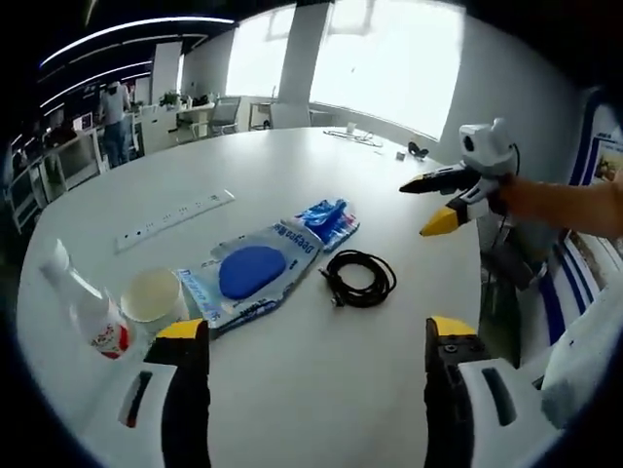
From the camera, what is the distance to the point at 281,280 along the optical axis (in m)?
0.285

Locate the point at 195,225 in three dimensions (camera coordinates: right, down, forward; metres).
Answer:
(-0.235, -0.012, 0.347)

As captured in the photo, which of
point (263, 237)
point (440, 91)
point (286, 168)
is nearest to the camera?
point (263, 237)

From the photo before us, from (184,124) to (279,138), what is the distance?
500.6 cm

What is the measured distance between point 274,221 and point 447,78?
2.245m

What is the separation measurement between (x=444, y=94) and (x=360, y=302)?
222.9cm

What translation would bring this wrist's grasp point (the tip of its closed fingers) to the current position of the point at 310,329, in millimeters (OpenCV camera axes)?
(-6, 71, 114)

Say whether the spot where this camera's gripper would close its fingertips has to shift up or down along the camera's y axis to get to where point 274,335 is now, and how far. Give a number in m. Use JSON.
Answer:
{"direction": "down", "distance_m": 0.075}

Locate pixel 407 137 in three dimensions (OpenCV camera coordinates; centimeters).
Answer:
(96.1, -99.9, 187.2)

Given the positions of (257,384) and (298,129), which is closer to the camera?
(257,384)

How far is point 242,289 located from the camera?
25.3cm

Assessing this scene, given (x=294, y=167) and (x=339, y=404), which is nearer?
(x=339, y=404)

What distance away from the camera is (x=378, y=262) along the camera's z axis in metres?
0.358

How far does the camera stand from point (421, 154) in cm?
129.1

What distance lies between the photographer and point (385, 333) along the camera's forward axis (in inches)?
9.63

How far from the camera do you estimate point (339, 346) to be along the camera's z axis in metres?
0.224

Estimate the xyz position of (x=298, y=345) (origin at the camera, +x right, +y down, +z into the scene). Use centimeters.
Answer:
(-2.2, 13.5, 21.8)

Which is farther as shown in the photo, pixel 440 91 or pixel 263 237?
pixel 440 91

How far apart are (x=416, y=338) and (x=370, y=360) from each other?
8.1cm

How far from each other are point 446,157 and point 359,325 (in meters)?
2.098

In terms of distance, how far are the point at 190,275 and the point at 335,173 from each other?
55.3 cm

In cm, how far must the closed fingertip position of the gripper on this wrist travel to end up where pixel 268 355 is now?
13.0

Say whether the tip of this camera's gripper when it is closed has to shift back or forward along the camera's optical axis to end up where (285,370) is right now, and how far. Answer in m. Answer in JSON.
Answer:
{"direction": "forward", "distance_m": 0.065}

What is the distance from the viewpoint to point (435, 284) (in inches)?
13.10

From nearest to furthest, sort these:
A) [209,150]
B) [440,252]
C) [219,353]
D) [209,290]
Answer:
1. [219,353]
2. [209,290]
3. [440,252]
4. [209,150]

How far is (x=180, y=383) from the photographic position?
0.151 ft

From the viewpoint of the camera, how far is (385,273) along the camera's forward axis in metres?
0.339
